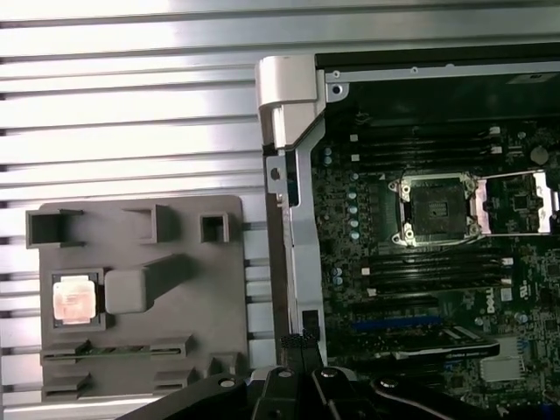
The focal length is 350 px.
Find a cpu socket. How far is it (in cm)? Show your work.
Position in the image: (434, 214)
Edge pixels: (397, 212), (471, 207)
Size in pixels = sqrt((471 - 397)^2 + (212 - 207)^2) = 74 px
Actual size ≈ 7.9 cm
Depth = focal length * actual size / size in pixels = 350 * 7.9 / 74 = 37.4 cm
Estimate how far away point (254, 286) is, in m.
0.379
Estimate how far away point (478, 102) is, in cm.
30.1
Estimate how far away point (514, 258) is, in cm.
36.7
